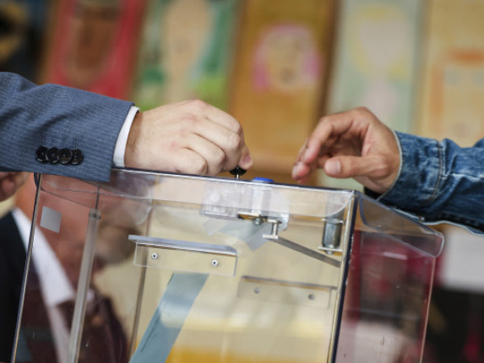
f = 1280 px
Please give distance of the white shirt cuff at (123,139) from the clear acrylic ballot box at (237,328).
[A] 0.3 ft
[B] 0.4 ft
[C] 0.6 ft
[D] 0.8 ft
-> [D] 0.8 ft
